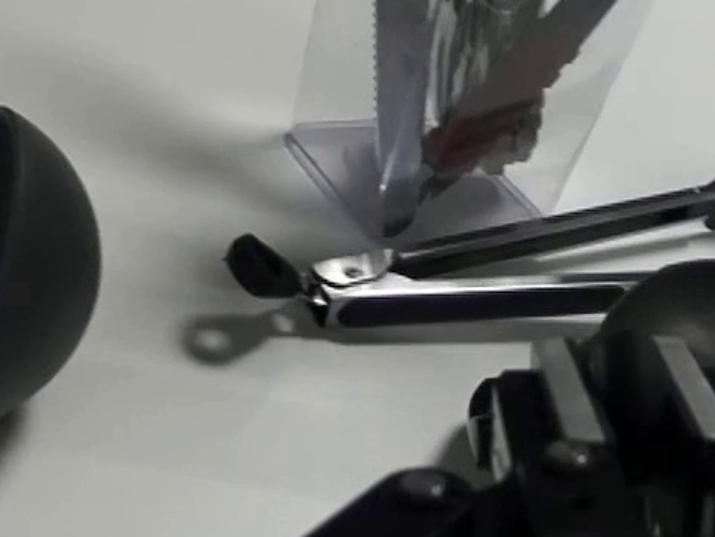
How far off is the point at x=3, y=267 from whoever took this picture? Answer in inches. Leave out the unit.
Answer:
9.3
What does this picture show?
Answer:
It shows a close view of a white surface with black and silver tongs, a see-through container of utensils, dark rounded objects and part of a black gripper.
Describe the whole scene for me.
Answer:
A pair of metal and black tongs lies on a white surface, beside a clear container holding utensils with a serrated blade. A dark rounded object is partly visible at the left edge. Black mechanical gripper parts fill the lower right corner, near another dark rounded object.
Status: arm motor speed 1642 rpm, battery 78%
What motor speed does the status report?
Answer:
1642 rpm
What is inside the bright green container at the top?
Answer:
The container is clear, not green; it holds utensils, including a serrated blade.
